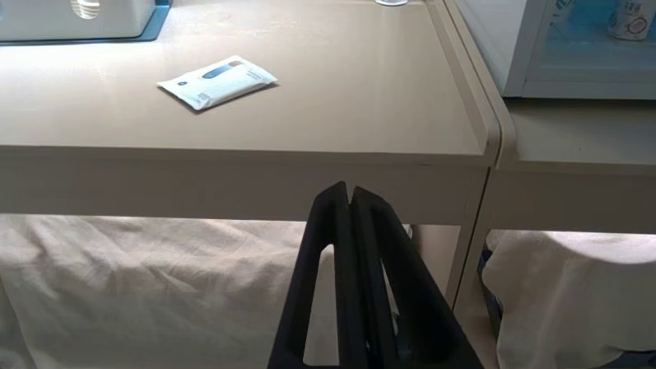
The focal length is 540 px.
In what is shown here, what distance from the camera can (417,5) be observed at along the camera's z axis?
0.943 metres

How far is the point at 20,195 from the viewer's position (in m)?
0.602

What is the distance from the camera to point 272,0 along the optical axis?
96.0 cm

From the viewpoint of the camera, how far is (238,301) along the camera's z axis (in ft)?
2.789

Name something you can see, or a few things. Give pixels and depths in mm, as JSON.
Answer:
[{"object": "cup", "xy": [635, 4], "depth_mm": 650}]

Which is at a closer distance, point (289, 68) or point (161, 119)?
point (161, 119)

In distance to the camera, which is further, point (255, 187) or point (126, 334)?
point (126, 334)

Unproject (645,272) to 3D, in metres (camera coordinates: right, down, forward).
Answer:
(0.475, 0.133, 0.814)

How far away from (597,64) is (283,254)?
50.5cm

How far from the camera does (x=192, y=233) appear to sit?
89.1 centimetres

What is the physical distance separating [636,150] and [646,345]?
470 mm

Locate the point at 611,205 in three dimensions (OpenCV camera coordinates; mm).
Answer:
(308, 24, 596)

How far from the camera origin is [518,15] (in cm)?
59.2

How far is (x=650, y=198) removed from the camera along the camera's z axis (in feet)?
1.931

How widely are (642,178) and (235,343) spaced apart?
2.058ft

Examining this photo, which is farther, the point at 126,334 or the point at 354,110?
the point at 126,334

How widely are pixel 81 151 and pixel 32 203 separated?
0.359 feet

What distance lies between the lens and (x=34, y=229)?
2.905 ft
